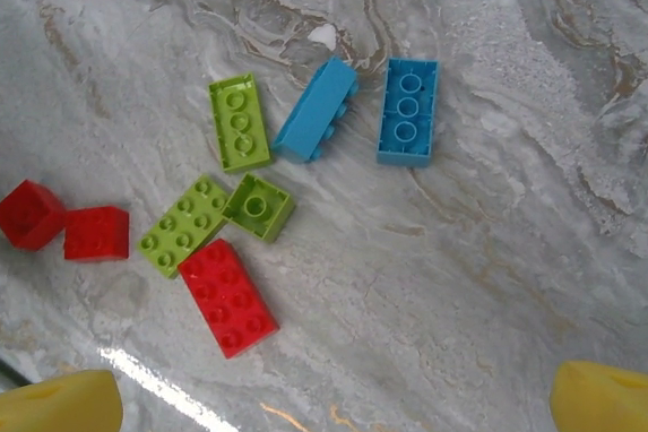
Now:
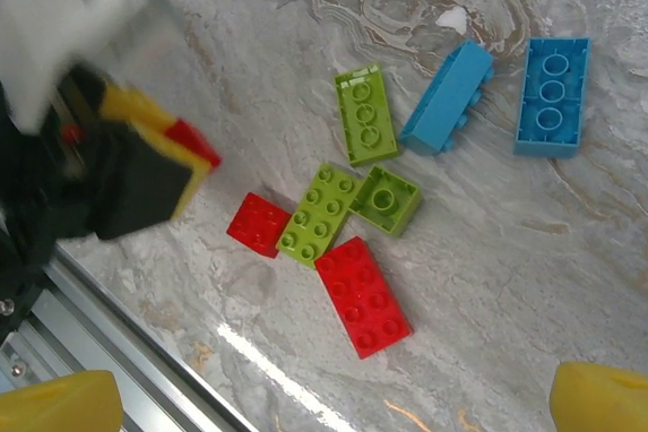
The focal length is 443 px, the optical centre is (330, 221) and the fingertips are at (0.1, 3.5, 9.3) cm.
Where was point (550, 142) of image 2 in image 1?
[406, 153]
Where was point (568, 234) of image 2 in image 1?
[424, 236]
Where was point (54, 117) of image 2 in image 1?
out of view
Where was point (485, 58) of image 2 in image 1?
[349, 74]
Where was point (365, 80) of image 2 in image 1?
[239, 89]
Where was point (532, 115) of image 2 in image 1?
[391, 128]
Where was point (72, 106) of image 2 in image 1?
out of view
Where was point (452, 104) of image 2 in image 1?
[320, 115]
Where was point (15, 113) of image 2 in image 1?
out of view
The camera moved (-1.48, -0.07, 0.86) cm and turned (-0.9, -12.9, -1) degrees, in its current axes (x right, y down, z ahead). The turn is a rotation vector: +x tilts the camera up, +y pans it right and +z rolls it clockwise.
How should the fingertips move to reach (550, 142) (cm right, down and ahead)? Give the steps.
Match in image 1: (406, 153)
Lens distortion: small
Corrected for the turn = (406, 153) rotated by (0.9, 12.9, 1) degrees = (516, 143)
Parallax in x = 516 - 550 = -34 px
Pixels from centre = 516 - 330 = 186 px
Depth = (focal length * move right - pixels from centre * move ahead) / parallax = (443 * (-1.48) - 186 * 0.86) / (-34) = (-655.64 - 159.96) / (-34) = -815.6 / (-34) = 24.0 cm
Right of the camera = (x - centre x) * depth / focal length = (550 - 330) * 24.0 / 443 = 11.9 cm
Down from the camera = (y - centre y) * depth / focal length = (142 - 221) * 24.0 / 443 = -4.3 cm
From the fingertips = (right, down, depth) - fingertips = (11.9, -4.3, 24.0) - (0.1, 3.5, 9.3) = (11.8, -7.8, 14.7) cm
If I closed now, would that point be between the fingertips? no
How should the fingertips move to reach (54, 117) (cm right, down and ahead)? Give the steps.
Match in image 1: out of view, so can't triangulate
Depth: about 17.9 cm
Right of the camera: about -11.3 cm
Down from the camera: about -4.3 cm
From the fingertips = (right, down, depth) - fingertips = (-11.3, -4.3, 17.9) - (0.1, 3.5, 9.3) = (-11.4, -7.8, 8.6) cm
If I closed now, would that point be between the fingertips? no
